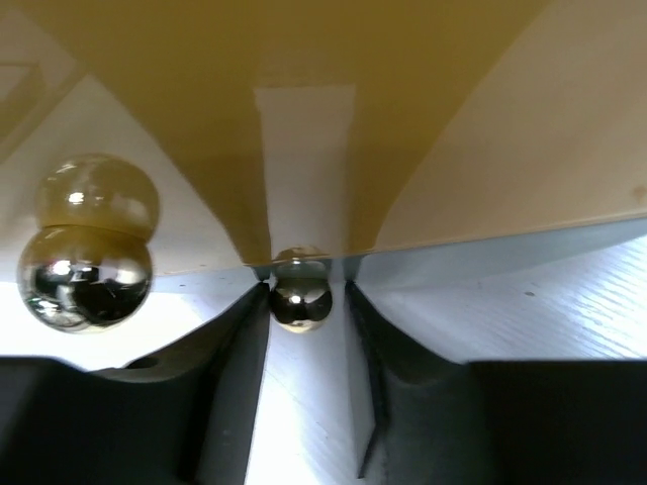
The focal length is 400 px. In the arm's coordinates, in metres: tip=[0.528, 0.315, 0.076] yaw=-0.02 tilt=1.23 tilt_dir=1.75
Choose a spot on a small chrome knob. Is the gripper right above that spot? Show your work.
Small chrome knob: pixel (299, 304)
Going straight down, the gripper lands at: (307, 292)
Offset right in the image ~ 0.005 m, ignoring height (the point only appears left of the landing spot because of the viewpoint)
Offset up in the image ~ -0.007 m
Image right, in the arm's axes = (cos(yaw), sin(yaw)) = (cos(-0.02), sin(-0.02)) = (1.000, -0.020)
Image up, in the arm's axes = (-sin(yaw), cos(yaw)) = (0.020, 1.000)
Move = offset right * image right + offset up * image up = 0.005 * (1.000, -0.020) + (-0.007) * (0.020, 1.000) = (0.005, -0.007) m
Target = tip + move = (0.528, 0.315) + (0.005, -0.007) = (0.533, 0.308) m
Distance to move = sqrt(0.005**2 + (-0.007)**2) = 0.009 m
Lined up (within 0.02 m)? 0.009 < 0.02, so yes
